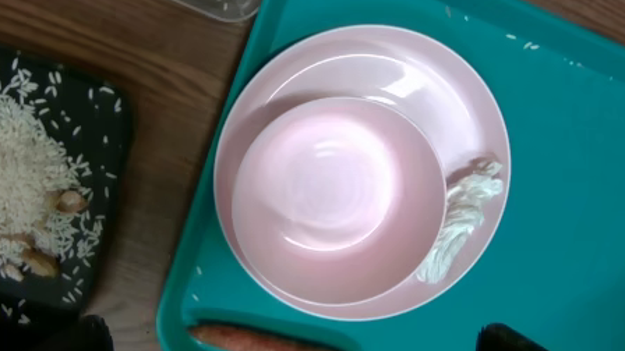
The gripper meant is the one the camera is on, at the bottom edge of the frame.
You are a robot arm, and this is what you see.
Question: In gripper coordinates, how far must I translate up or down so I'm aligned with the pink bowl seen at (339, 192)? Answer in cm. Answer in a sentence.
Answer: The up/down move of the end effector in its own frame that lines it up with the pink bowl seen at (339, 192) is 6 cm down.

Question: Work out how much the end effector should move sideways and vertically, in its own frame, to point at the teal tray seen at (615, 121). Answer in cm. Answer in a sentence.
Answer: To line the gripper up with the teal tray seen at (615, 121) in its own frame, it should move 22 cm to the right and 3 cm down.

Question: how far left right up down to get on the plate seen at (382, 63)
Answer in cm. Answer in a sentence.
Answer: Move 5 cm to the right and 2 cm up.

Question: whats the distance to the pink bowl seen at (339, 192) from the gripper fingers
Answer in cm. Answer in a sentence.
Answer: I'd put it at 20 cm.

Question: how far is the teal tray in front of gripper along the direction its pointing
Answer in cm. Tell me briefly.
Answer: Close to 23 cm.

